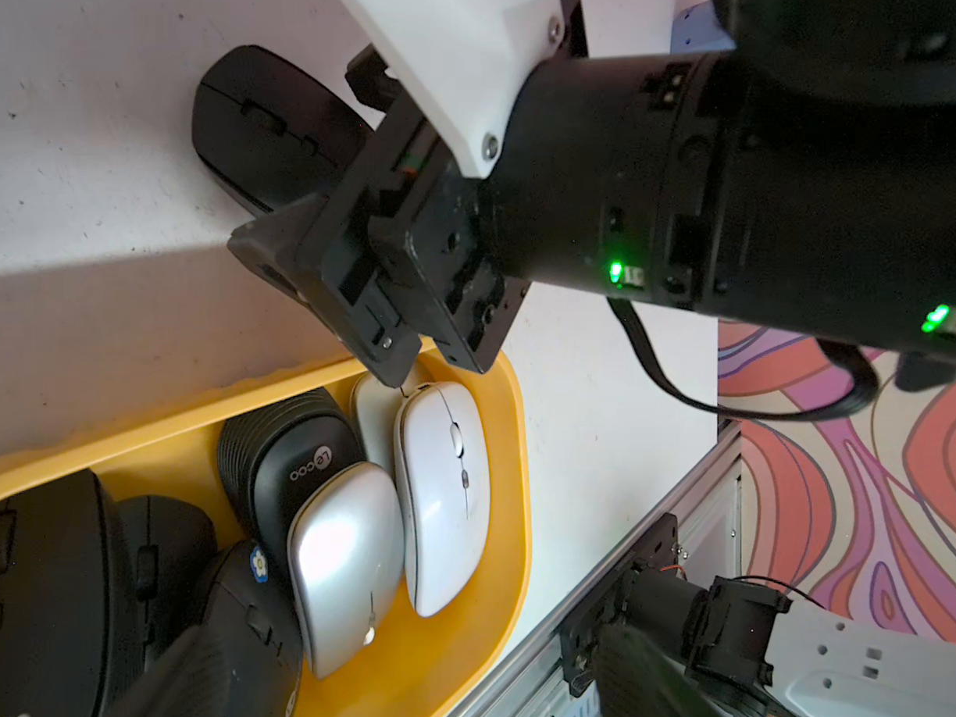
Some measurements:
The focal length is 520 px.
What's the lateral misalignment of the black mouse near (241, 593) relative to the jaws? For the black mouse near (241, 593): 6.0 cm left.
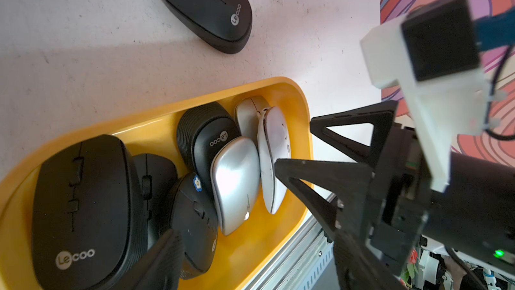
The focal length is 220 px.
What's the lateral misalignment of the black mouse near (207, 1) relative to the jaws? For the black mouse near (207, 1): 4.3 cm left.
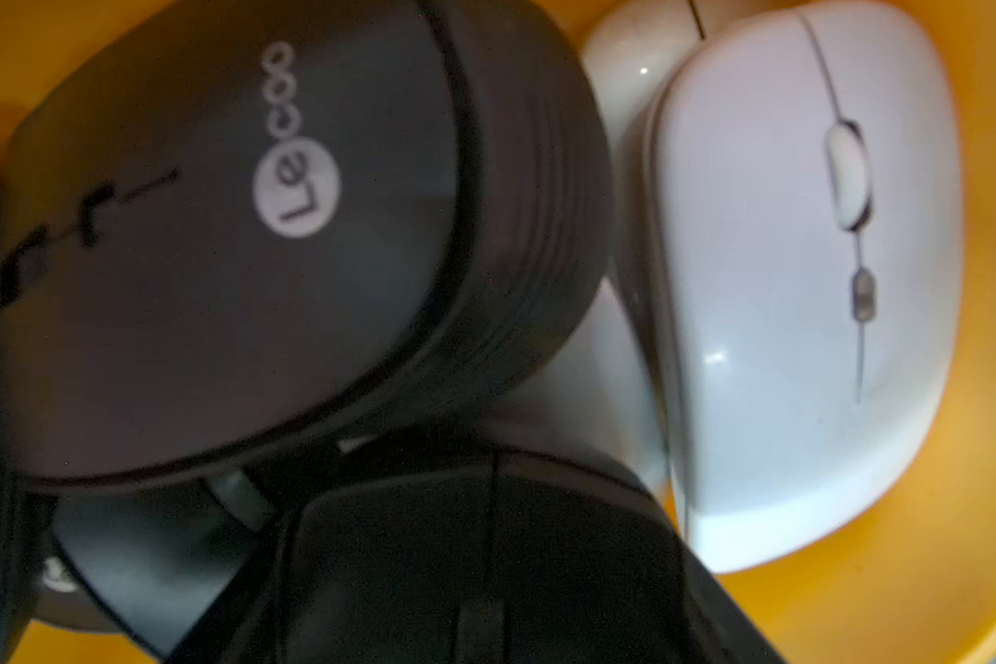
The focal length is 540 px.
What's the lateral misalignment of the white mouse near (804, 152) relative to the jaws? For the white mouse near (804, 152): 5.6 cm right.
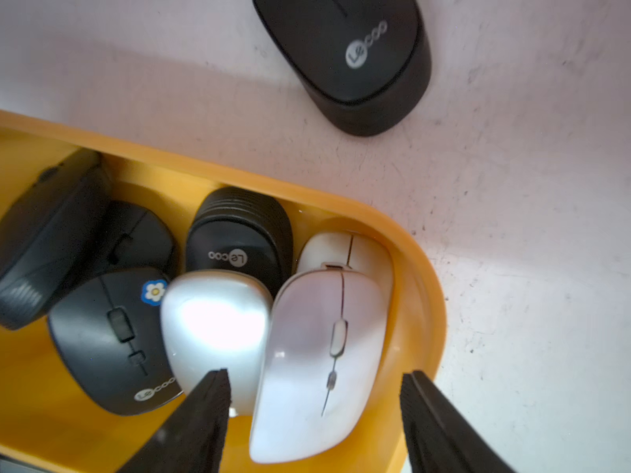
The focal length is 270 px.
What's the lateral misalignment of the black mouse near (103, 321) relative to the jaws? For the black mouse near (103, 321): 11.1 cm left.
